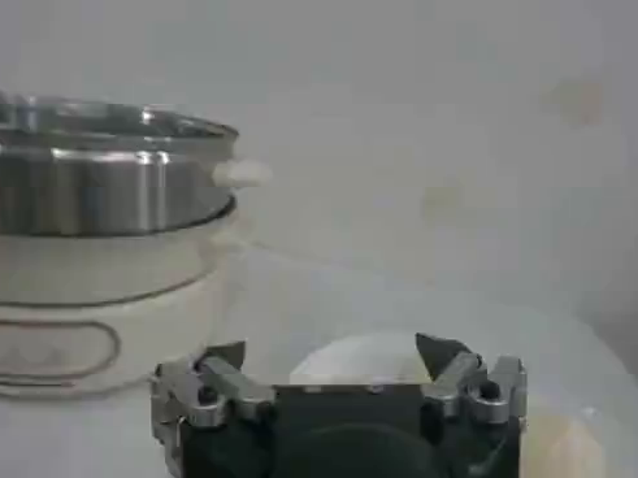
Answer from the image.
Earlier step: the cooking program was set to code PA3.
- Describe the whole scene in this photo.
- A black and metal two-fingered gripper reaches in from the bottom edge over a pale surface. On the left is a cream appliance with a shiny metal section and a glass-like top, and a whitish round item lies beyond the gripper. The background is a plain, pale wall with a couple of faint yellowish patches.
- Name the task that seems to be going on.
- Possibly handling a whitish round item near a cooking appliance
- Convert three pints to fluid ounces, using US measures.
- 48 US fluid ounces
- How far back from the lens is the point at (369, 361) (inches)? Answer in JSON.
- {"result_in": 17.0}
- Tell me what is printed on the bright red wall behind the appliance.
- The wall isn't bright red; it's pale grey-white, with no print visible, just faint yellowish patches.
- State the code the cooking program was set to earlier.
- PA3
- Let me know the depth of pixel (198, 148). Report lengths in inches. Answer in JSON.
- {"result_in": 14.0}
